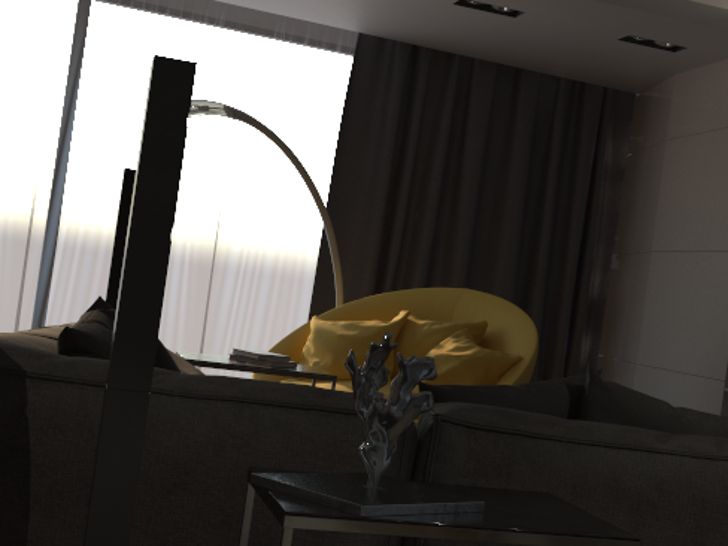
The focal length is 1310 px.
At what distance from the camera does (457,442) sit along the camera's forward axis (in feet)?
8.94

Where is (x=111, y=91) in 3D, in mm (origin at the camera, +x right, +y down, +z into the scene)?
(-1525, -1109, 8345)

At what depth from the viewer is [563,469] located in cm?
273

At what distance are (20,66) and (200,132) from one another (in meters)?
1.10

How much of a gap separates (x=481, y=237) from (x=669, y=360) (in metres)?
1.80

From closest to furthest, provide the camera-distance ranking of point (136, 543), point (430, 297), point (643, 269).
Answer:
point (136, 543)
point (430, 297)
point (643, 269)

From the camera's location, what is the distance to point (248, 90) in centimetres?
854

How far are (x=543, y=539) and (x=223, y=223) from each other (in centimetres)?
654

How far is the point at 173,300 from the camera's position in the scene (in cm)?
843

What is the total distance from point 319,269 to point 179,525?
569 centimetres

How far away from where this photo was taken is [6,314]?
8.16m

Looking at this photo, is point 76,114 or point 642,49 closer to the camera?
point 642,49

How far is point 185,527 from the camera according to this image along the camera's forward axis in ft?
8.73

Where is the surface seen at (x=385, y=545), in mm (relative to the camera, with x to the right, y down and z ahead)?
(46, 564, 2731)

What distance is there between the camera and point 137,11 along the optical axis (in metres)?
8.30

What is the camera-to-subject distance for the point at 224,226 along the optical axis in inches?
335

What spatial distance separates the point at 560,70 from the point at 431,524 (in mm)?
6656

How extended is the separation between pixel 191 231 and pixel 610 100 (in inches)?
115

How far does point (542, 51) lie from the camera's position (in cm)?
789

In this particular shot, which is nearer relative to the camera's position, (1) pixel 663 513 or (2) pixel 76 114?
(1) pixel 663 513

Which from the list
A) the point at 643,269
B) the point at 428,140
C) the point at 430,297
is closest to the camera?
the point at 430,297

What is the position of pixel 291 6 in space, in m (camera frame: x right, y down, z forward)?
(-0.41, -1.55, 7.79)

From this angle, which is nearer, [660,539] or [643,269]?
[660,539]
